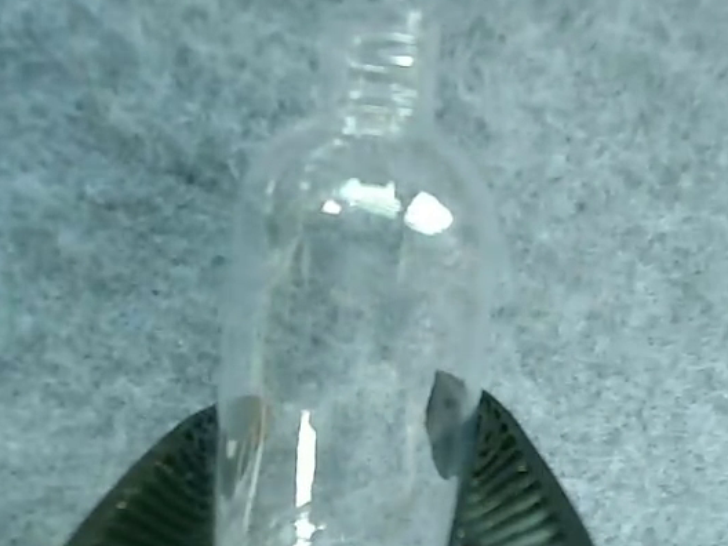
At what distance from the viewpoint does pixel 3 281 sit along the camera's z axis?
10.8cm

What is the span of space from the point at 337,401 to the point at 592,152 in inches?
2.84

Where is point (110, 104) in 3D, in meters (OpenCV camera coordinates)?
(-0.043, -0.028, 0.106)

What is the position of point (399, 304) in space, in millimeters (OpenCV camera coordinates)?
(6, 6, 114)

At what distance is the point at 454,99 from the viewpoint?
119 mm

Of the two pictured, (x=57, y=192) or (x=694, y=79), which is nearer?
(x=57, y=192)

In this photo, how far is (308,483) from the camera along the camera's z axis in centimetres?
11.8

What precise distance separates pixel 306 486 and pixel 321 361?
0.99 inches

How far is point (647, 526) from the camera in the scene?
15.2 cm

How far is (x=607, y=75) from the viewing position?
126 mm

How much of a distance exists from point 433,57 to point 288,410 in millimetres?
71

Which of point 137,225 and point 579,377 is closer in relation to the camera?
point 137,225

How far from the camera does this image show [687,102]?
0.13m

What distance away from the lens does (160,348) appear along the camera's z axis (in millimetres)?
117

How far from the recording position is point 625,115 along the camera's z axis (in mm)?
128

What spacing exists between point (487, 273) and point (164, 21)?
0.248 ft

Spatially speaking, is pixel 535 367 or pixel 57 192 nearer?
pixel 57 192

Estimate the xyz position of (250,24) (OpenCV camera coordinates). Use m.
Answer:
(-0.020, -0.043, 0.109)

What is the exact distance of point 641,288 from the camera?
0.450ft

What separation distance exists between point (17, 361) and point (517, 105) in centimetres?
10.4
